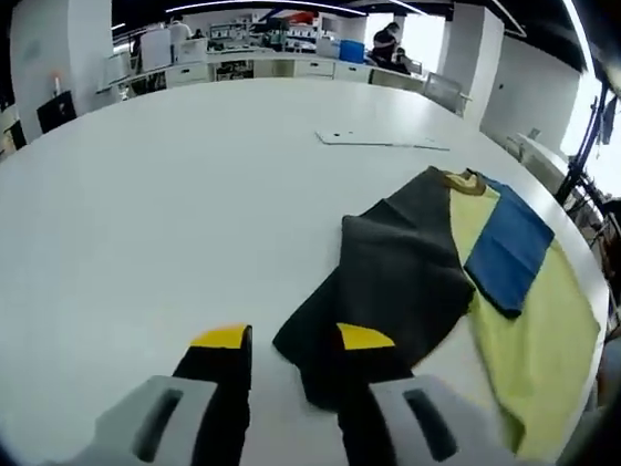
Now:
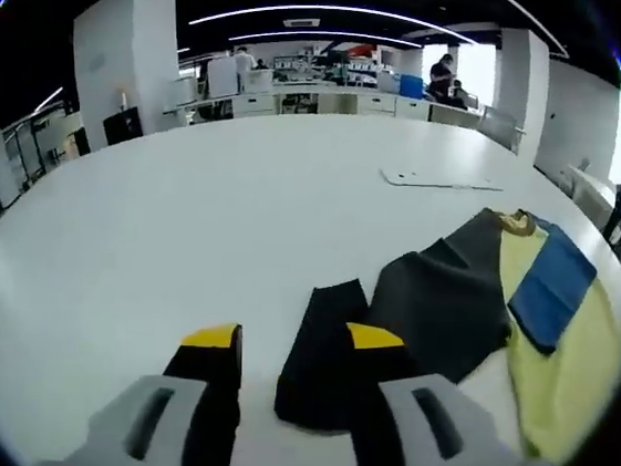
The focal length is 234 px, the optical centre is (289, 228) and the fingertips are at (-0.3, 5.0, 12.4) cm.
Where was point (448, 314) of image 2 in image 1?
[401, 282]
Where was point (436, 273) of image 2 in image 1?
[382, 237]
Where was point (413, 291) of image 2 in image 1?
[357, 259]
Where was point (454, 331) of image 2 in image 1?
[410, 300]
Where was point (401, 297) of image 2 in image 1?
[350, 265]
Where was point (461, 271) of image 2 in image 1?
[409, 233]
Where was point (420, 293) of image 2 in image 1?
[368, 259]
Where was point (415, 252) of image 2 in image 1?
[354, 216]
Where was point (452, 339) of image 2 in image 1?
[409, 309]
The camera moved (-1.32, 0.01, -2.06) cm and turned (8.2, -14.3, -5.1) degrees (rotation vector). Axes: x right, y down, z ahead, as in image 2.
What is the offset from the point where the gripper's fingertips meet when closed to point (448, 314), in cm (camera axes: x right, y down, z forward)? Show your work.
In image 1: (401, 282)
Lens distortion: too large to triangulate
Depth by eye ≈ 15.1 cm
Right of the camera ≈ 13.2 cm
Down from the camera ≈ 7.2 cm
Offset = (right, down, depth) − fingertips = (13.2, 7.2, 15.1) − (-0.3, 5.0, 12.4) = (13.5, 2.2, 2.7) cm
Between the fingers? no
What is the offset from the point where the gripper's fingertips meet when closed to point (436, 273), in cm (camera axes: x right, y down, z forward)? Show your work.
In image 1: (382, 237)
Lens distortion: too large to triangulate
Depth by eye ≈ 18.6 cm
Right of the camera ≈ 13.8 cm
Down from the camera ≈ 4.3 cm
Offset = (right, down, depth) − fingertips = (13.8, 4.3, 18.6) − (-0.3, 5.0, 12.4) = (14.1, -0.7, 6.2) cm
Between the fingers? no
